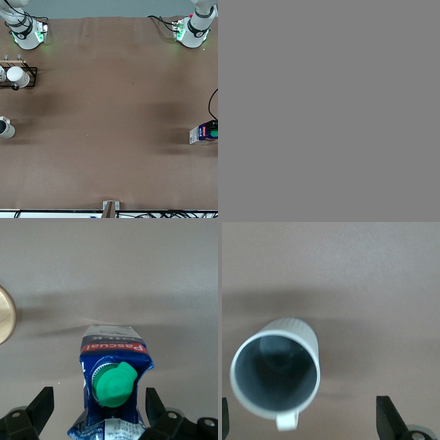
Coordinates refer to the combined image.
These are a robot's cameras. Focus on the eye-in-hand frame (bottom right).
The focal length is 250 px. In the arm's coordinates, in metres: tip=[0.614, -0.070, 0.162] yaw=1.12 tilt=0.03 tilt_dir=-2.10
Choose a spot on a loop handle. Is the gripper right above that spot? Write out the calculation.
Loop handle: pixel (286, 419)
Spot straight below the gripper: (313, 341)
Error right in the picture ≈ -0.022 m
Error up in the picture ≈ -0.055 m
Picture right, in the arm's axes = (cos(yaw), sin(yaw)) = (cos(1.12), sin(1.12)) = (0.436, 0.900)
Picture up, in the arm's axes = (-sin(yaw), cos(yaw)) = (-0.900, 0.436)
Move = error right × picture right + error up × picture up = -0.022 × (0.436, 0.900) + (-0.055) × (-0.900, 0.436) = (0.040, -0.044) m
Goal = tip + move = (0.614, -0.070) + (0.040, -0.044) = (0.654, -0.114) m
Distance to move = √(0.040² + (-0.044)²) = 0.059 m
Lined up (within 0.02 m)? 0.059 ≥ 0.02, so no
